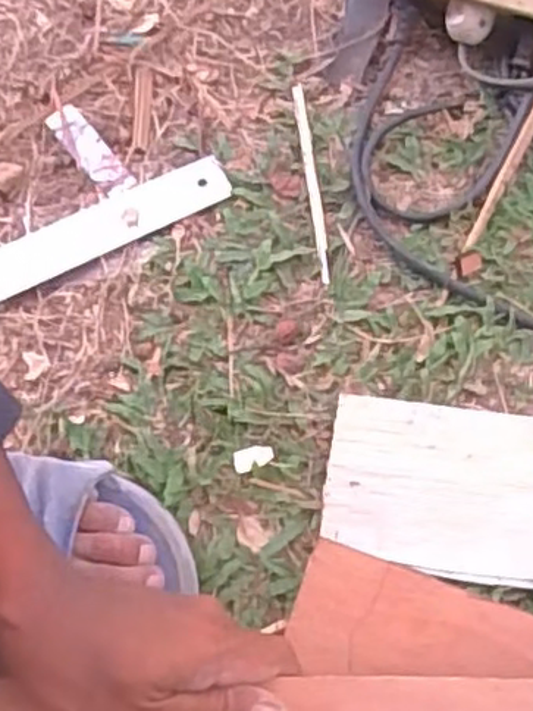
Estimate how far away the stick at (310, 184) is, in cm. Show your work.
Endpoints: (296, 84), (328, 285)
True span ≈ 14.1 cm
Span in pixels = √((328 − 296)² + (285 − 84)²) = 204 px
Focal length ≈ 850 px
Depth = focal length × true span / span in pixels = 850 × 14.1 / 204 = 58.8 cm
